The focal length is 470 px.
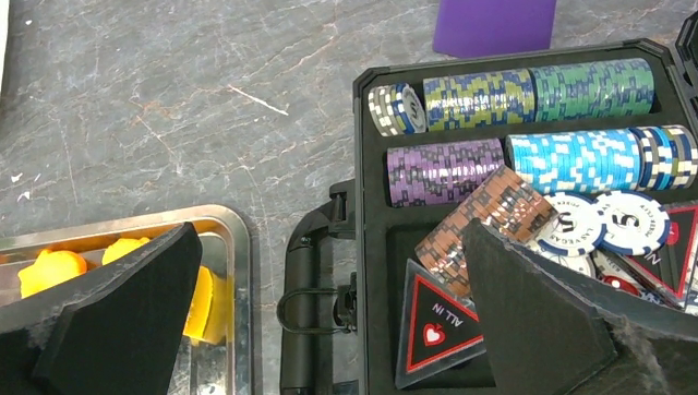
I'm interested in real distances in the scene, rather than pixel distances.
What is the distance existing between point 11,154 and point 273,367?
1.065 ft

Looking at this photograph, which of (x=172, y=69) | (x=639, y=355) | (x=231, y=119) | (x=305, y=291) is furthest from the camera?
(x=172, y=69)

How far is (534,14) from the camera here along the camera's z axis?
343 millimetres

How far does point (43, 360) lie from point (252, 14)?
435 mm

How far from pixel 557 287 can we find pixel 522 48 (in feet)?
1.05

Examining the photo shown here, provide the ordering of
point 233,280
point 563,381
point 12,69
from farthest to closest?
point 12,69, point 233,280, point 563,381

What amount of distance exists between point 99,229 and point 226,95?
0.15 metres

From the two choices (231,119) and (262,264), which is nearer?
(262,264)

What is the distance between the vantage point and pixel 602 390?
0.08 m

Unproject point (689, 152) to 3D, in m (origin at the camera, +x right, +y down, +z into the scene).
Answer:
(0.189, -0.025, 0.263)

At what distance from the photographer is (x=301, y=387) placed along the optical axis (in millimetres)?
285

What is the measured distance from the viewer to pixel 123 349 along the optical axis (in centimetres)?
9.5

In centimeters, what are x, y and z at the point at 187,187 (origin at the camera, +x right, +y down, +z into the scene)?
(-13.3, -0.9, 38.1)

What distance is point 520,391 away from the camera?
0.356ft

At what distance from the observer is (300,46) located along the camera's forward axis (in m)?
0.42

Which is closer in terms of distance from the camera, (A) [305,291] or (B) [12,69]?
(A) [305,291]

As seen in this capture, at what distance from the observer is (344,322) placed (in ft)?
0.95

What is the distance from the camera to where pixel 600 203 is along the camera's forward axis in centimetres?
26.7

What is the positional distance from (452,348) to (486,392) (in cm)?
2.6

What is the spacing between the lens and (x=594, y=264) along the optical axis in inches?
10.39

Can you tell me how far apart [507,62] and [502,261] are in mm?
237

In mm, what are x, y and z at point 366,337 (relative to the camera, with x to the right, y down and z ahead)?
(10, 77, 263)

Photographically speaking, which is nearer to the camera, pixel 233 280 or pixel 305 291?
pixel 305 291
